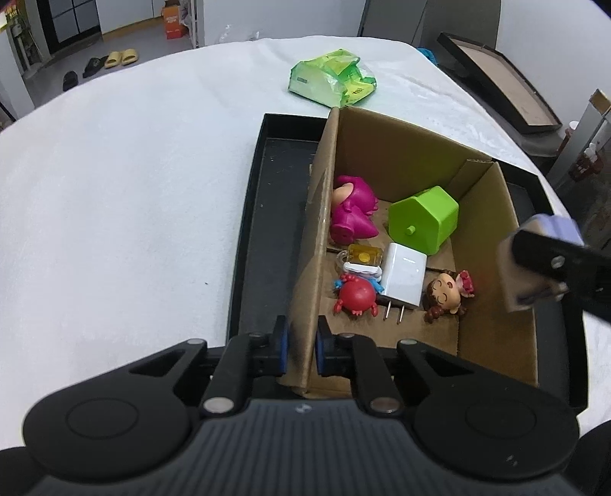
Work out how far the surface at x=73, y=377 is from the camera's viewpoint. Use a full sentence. The surface at x=73, y=377 appears at a camera distance of 16.4 centimeters.
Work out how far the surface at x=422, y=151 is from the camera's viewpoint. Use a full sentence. The surface at x=422, y=151 appears at a camera distance of 20.9 centimeters.
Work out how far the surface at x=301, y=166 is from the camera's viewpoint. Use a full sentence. The surface at x=301, y=166 appears at a camera distance of 28.3 centimeters.
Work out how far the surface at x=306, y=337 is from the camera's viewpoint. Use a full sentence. The surface at x=306, y=337 appears at a camera distance of 11.8 centimeters.
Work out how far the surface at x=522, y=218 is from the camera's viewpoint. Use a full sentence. The surface at x=522, y=218 appears at a camera distance of 30.2 centimeters.
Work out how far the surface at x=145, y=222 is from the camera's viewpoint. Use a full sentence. The surface at x=145, y=222 appears at a camera distance of 23.9 centimeters.
